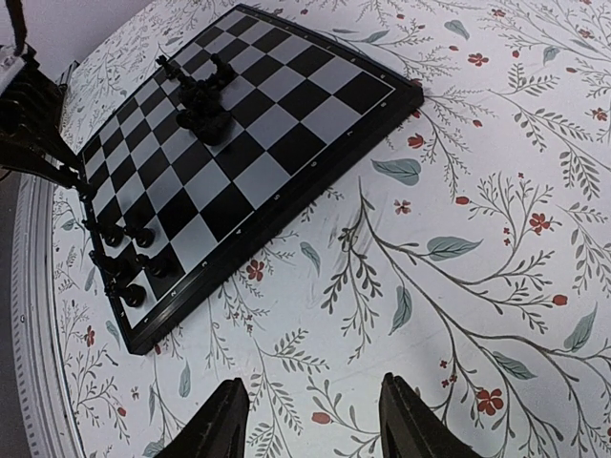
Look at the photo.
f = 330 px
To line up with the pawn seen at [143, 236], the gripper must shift left.
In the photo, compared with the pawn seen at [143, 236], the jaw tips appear lower.
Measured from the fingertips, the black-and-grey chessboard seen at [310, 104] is 7.6 in away.
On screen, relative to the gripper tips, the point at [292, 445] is lower.
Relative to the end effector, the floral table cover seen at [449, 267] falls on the right.
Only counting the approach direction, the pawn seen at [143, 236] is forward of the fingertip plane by 5.5 in.
